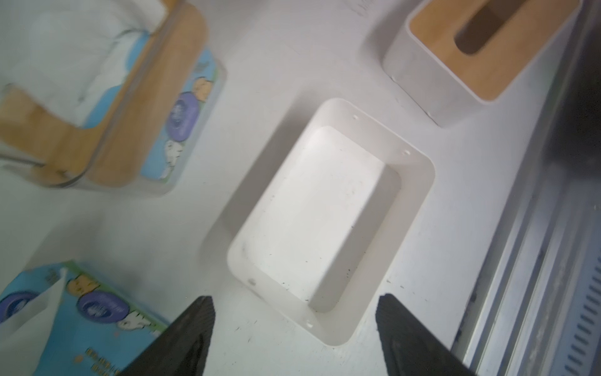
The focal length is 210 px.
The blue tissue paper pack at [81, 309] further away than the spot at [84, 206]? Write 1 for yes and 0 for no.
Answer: 0
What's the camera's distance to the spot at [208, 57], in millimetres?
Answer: About 217 mm
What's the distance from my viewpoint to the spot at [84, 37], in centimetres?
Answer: About 17.0 cm
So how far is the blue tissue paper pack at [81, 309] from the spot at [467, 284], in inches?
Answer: About 15.0 in
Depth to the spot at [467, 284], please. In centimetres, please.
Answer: About 24.0 cm
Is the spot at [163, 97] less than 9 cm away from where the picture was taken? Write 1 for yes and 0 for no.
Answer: 0
